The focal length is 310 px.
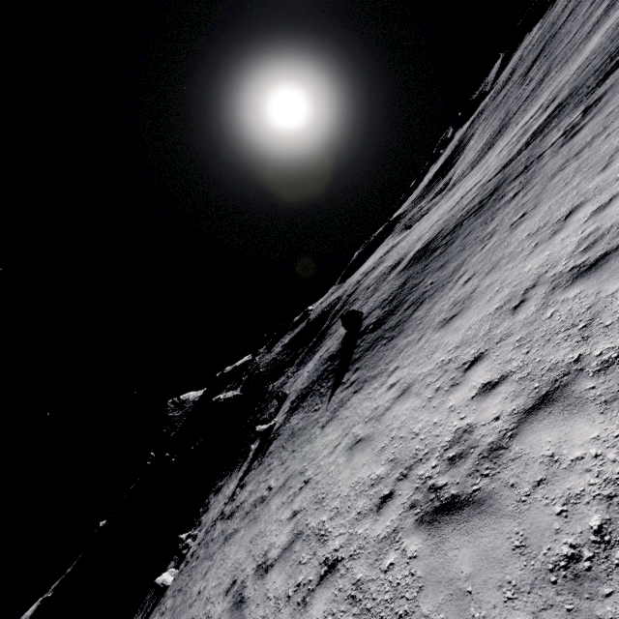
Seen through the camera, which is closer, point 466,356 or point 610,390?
point 610,390

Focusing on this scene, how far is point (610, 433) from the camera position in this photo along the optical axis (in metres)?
2.56

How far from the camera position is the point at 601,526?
2152mm

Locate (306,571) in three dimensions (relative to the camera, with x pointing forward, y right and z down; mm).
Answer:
(5180, -57, 4378)

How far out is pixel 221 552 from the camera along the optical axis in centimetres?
1081

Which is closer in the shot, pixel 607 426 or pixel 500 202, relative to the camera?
pixel 607 426

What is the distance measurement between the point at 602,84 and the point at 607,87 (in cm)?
150

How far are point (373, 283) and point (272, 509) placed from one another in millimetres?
19254

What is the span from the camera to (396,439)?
5.93 metres

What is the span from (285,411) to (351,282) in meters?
25.7

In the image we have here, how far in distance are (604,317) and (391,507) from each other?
12.1 ft

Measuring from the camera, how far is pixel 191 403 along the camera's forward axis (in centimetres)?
6353

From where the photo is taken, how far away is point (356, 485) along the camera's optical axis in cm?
592

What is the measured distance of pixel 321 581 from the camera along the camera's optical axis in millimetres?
4582

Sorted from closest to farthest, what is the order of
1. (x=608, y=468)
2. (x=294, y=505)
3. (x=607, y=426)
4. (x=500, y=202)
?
(x=608, y=468) < (x=607, y=426) < (x=294, y=505) < (x=500, y=202)

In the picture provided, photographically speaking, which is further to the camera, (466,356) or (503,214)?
(503,214)

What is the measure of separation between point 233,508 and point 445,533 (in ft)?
47.6

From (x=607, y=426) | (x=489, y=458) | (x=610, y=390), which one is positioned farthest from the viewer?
(x=489, y=458)

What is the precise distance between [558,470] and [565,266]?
3983 millimetres

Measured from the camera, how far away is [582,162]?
818 cm

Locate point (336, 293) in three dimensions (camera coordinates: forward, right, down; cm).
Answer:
(5147, 442, -265)

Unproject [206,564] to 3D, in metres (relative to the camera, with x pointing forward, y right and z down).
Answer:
(11.47, -3.82, 9.44)

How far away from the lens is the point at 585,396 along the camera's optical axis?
3045 millimetres
